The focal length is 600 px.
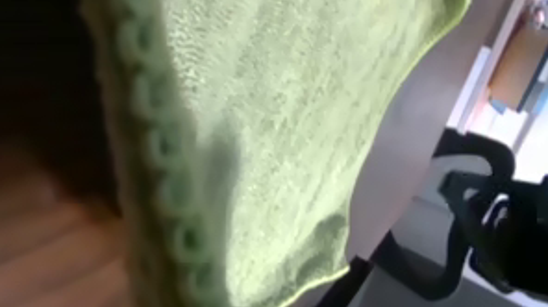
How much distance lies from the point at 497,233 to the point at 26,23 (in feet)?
1.069

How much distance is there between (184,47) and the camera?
113mm

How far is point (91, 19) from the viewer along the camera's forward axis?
8.5 cm

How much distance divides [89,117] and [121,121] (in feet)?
0.077

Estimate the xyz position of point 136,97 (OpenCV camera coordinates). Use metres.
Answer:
(-0.018, -0.007, 0.081)

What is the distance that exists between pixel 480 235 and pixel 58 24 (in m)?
0.310

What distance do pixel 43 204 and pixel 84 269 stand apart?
28mm

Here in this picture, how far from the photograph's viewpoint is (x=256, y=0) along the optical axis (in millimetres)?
136

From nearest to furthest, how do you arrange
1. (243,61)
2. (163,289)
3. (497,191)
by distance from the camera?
(163,289) → (243,61) → (497,191)

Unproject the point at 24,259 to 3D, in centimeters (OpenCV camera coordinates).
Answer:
(-4.3, 1.9, 10.5)

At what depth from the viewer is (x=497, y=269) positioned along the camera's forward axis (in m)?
0.351

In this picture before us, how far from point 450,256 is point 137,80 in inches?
72.79

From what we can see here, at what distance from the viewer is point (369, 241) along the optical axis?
62.3cm

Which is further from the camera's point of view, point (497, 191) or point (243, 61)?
point (497, 191)

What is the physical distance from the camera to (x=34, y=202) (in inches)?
3.93

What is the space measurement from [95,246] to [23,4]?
0.193 feet

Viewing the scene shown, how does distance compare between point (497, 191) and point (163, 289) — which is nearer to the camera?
point (163, 289)

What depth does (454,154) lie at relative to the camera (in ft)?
5.887

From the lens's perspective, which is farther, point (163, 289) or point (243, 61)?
point (243, 61)

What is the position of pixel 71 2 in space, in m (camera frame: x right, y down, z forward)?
(-0.029, -0.021, 0.087)

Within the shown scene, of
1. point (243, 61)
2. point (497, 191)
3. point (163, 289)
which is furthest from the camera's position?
point (497, 191)

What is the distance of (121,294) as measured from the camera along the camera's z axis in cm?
14.6

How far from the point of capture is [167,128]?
82 millimetres
